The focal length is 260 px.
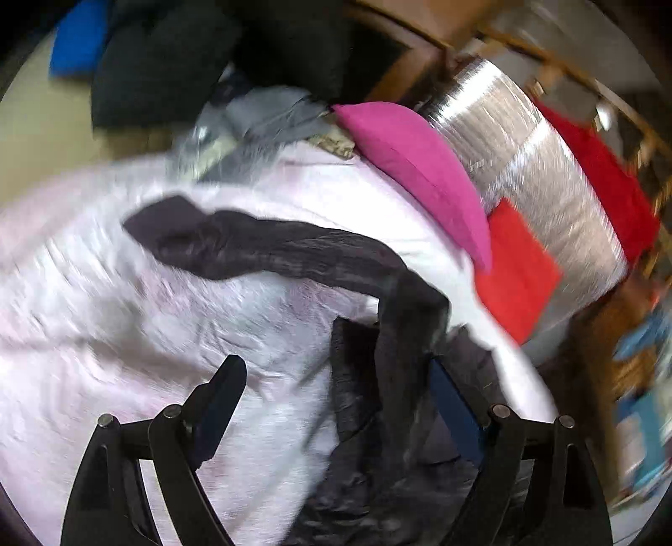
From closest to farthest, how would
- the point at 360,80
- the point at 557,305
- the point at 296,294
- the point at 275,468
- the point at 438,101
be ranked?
1. the point at 275,468
2. the point at 296,294
3. the point at 360,80
4. the point at 438,101
5. the point at 557,305

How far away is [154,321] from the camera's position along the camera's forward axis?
0.572 ft

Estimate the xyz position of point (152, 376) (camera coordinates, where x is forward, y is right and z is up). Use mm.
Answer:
(147, -134, -64)

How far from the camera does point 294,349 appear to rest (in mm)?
231

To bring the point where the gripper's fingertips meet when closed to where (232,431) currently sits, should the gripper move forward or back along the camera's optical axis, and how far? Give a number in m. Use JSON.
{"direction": "forward", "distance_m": 0.024}

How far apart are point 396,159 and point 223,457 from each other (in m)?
0.466

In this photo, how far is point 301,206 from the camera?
0.409m

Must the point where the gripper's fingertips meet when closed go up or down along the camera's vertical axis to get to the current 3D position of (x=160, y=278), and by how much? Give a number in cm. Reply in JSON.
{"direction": "up", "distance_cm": 4.4}

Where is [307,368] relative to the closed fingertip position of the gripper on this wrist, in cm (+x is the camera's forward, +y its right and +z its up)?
(9.4, -2.4, -3.7)

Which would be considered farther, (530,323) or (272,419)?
(530,323)

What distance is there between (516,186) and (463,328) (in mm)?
649

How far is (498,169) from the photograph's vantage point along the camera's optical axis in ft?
2.277

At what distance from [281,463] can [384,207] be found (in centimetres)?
41.4

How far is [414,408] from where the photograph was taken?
0.119 m

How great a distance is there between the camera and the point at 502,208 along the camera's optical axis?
0.722 meters

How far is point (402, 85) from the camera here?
531mm

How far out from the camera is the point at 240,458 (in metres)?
0.145

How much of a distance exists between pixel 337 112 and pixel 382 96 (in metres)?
0.325

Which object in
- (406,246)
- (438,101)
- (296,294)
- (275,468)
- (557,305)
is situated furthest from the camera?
(557,305)

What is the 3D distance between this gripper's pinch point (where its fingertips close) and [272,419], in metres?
0.093

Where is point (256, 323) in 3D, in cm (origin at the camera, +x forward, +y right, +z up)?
(22.8, -7.1, -3.2)

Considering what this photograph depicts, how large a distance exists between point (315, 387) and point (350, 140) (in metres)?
0.409

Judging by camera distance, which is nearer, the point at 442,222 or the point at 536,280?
the point at 442,222

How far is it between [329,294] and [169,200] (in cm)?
22.2

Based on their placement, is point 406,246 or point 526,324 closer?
point 406,246

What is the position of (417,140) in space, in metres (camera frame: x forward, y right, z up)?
(0.389, 0.146, 0.262)

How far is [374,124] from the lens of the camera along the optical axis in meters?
0.376
